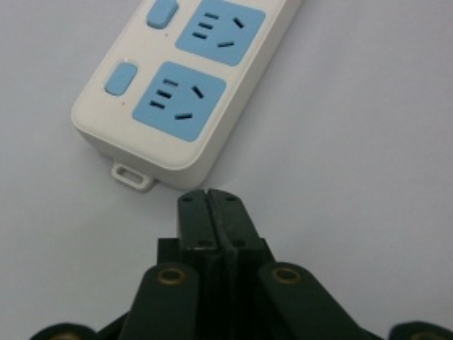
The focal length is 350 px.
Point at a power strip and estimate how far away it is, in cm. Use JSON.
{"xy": [167, 93], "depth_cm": 16.3}
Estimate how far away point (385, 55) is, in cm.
18.3
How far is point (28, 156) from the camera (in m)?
0.203
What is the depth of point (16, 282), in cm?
18.0
